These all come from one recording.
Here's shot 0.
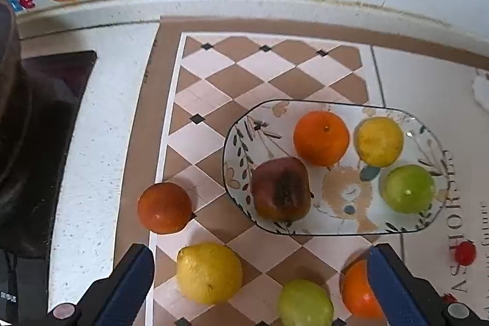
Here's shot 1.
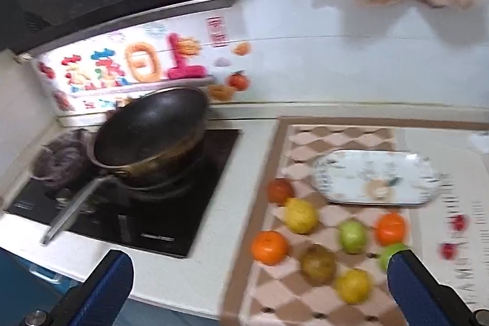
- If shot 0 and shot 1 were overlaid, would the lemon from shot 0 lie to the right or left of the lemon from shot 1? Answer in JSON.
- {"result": "left"}
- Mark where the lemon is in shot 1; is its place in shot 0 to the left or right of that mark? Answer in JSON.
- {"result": "left"}
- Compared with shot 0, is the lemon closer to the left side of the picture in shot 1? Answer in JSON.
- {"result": "no"}
